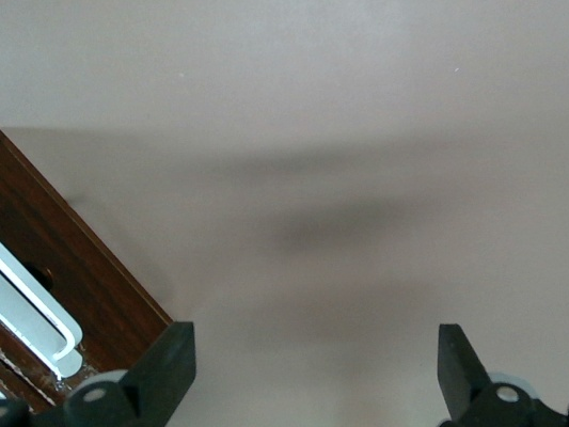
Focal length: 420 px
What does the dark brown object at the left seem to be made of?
Wood or wood-look board
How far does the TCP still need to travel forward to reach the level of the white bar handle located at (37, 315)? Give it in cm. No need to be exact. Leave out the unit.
22
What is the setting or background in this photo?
A plain, pale grey or off-white surface with soft shadows fills most of the view.
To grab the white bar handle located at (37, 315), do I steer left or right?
left
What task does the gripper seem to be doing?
It may be moving near the dark wooden piece on the left, perhaps to reach its pale metal fitting, but the exact task isn't clear.
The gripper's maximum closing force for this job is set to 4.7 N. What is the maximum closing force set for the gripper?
4.7 N
